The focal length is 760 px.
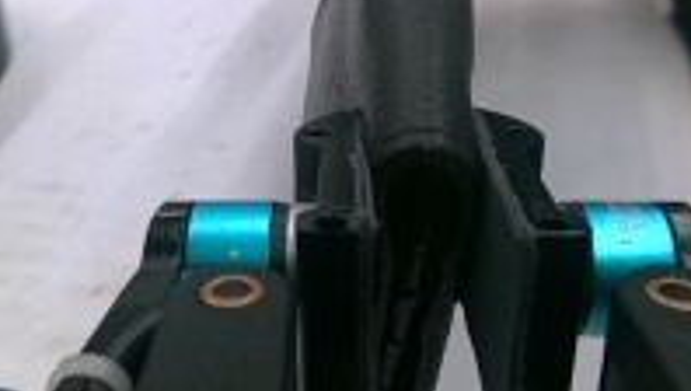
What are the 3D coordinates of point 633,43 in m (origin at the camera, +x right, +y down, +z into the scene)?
(0.143, -0.076, 0.373)

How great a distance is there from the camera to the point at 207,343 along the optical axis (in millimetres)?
67

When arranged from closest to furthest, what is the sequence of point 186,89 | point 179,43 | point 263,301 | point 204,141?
1. point 263,301
2. point 204,141
3. point 186,89
4. point 179,43

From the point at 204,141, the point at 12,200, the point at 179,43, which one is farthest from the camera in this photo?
the point at 179,43

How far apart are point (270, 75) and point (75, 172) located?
98mm

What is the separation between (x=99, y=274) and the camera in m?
0.231

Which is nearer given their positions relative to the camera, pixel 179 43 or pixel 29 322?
pixel 29 322

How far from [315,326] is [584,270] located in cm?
3.0

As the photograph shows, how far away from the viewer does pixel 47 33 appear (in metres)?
0.349

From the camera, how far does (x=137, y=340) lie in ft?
0.244

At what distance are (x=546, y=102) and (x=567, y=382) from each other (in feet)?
0.839

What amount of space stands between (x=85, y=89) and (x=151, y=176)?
69mm

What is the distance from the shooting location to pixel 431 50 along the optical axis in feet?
0.387

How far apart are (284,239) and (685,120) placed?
11.02 inches

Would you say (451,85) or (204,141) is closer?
(451,85)

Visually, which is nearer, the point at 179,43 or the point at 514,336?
the point at 514,336

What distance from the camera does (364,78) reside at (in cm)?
12.3

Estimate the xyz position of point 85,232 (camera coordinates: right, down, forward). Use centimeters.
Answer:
(-8.4, 1.2, 24.6)

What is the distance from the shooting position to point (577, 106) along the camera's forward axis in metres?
0.323

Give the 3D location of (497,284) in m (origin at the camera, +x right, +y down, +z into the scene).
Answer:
(0.018, 0.010, 0.090)

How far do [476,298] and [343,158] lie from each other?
0.081 ft

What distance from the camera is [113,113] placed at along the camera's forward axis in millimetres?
301

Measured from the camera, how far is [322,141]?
10.5cm
